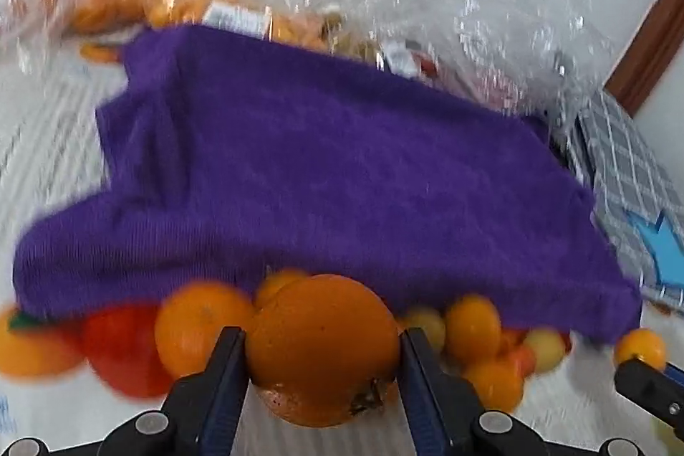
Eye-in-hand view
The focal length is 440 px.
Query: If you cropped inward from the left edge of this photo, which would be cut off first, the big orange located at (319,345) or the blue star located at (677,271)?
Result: the big orange
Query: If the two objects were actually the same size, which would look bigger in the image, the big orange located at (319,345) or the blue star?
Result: the big orange
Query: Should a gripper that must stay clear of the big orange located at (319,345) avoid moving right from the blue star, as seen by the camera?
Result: no
